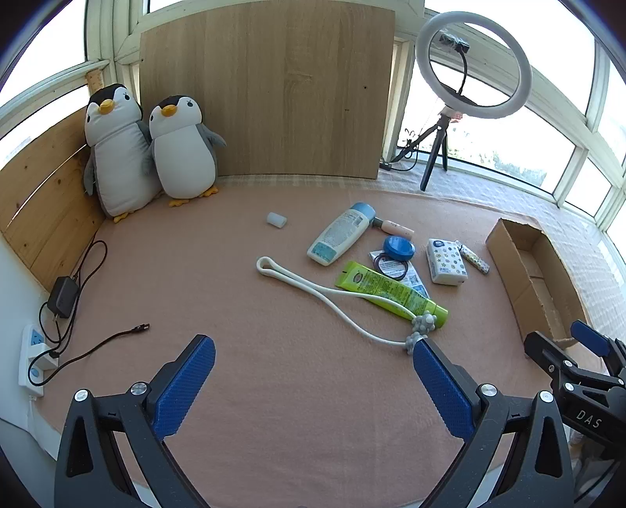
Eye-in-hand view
What's the 3D distance pixel x=294, y=406 to pixel x=382, y=198 (centimeters)?
Roughly 40.8 cm

What is the depth value of pixel x=213, y=436 (centimeters)?
Roughly 19.2 cm

distance from camera to pixel x=167, y=303 (centimeters)?
Roughly 28.8 cm

Find the depth of pixel x=382, y=198. In centimeters, please.
Roughly 46.5 cm

Tell me whether pixel x=421, y=165 is closer to the camera than pixel x=369, y=255. (Y/N)
N

Which is nearer to us in this shot, pixel x=294, y=406 or pixel x=204, y=188?
Pixel x=294, y=406

Find the distance between pixel x=369, y=255 and pixel x=167, y=303. In centimeters, please.
Roughly 30.5 cm

Measure how far pixel x=421, y=165 and pixel x=213, y=436 are from each other. In centimeters, please.
Roughly 74.8 cm

